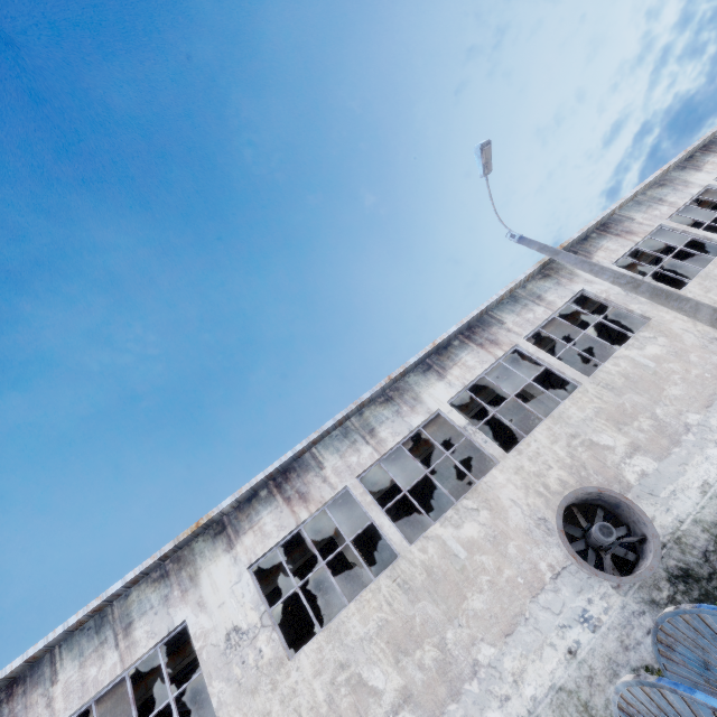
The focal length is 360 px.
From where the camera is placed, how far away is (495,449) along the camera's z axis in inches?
445

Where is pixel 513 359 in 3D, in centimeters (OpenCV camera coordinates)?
(715, 3, 1653)

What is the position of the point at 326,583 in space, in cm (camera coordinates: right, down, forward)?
(-199, 1399, 2233)

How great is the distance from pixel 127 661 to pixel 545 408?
1642 cm

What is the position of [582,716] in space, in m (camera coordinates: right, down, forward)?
(4.67, 7.48, 7.49)

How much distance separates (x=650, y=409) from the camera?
11.2m

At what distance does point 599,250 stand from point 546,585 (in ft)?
45.8

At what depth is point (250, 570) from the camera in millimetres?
10656

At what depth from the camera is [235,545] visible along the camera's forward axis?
36.3ft

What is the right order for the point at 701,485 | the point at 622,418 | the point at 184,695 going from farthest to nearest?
the point at 184,695, the point at 622,418, the point at 701,485

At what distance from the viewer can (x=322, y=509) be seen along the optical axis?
448 inches

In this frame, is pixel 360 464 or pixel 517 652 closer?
pixel 517 652

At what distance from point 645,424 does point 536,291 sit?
653cm

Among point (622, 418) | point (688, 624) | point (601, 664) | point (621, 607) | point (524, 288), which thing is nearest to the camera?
point (688, 624)

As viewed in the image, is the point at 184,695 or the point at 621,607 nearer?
the point at 621,607

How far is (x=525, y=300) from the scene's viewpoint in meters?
14.9

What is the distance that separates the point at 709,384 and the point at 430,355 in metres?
8.73

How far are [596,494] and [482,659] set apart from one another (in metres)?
5.00

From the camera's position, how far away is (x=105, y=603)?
34.6 feet

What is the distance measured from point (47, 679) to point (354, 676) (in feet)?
28.1

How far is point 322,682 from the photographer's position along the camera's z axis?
8.63 meters

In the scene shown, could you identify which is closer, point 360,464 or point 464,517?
point 464,517

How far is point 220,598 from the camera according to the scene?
10211mm
